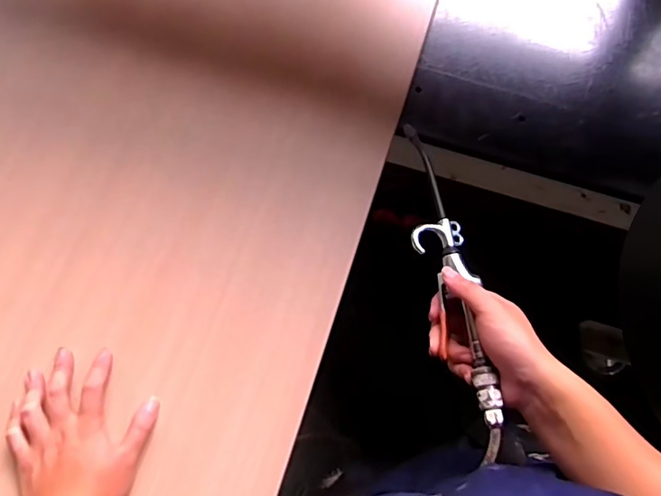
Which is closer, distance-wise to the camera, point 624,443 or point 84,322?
point 624,443

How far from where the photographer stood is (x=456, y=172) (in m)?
0.826

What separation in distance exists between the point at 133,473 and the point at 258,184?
0.334m

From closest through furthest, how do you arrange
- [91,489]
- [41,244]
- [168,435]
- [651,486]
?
1. [651,486]
2. [91,489]
3. [168,435]
4. [41,244]

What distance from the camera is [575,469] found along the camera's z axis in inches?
17.28

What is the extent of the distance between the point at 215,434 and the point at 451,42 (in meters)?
0.587

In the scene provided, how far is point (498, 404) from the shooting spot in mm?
469

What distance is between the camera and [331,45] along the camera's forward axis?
0.737 metres

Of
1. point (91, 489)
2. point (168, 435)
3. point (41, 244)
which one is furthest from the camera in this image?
point (41, 244)

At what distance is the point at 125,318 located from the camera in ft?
2.093

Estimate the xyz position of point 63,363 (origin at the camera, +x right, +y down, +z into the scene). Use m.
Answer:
(-0.277, 0.120, 0.612)

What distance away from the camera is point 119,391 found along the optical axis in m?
0.609

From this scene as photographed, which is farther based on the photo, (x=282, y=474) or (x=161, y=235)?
(x=161, y=235)

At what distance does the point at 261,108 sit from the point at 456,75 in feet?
0.884

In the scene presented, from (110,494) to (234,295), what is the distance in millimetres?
223

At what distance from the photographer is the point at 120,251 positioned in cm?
66.4

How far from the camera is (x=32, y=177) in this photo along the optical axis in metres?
0.694

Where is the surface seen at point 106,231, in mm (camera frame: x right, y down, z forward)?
(-258, -20, 670)

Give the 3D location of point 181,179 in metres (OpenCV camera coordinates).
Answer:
(-0.179, -0.084, 0.690)

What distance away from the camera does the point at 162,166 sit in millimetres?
694

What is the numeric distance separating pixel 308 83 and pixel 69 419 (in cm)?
46.7

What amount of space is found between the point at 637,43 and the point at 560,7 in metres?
0.125

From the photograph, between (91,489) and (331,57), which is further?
(331,57)
